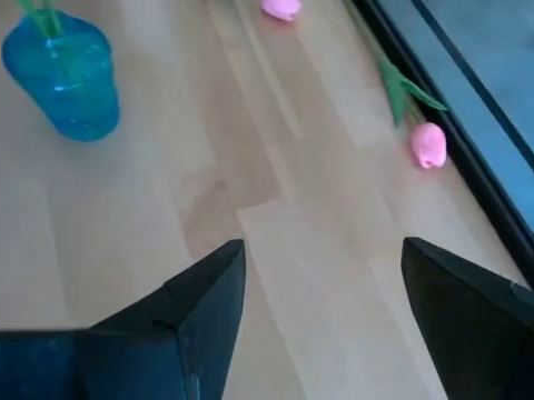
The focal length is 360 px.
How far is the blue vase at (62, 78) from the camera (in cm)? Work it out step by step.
Physical size ≈ 6.8 cm
Edges: (36, 101), (107, 41)
Size in pixels = sqrt((107 - 36)^2 + (101 - 41)^2) = 93 px
Distance from the camera = focal length * physical size / size in pixels = 360 * 6.8 / 93 = 26.3 cm
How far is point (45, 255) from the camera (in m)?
0.271
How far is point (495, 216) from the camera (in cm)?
36.1
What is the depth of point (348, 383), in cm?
27.7
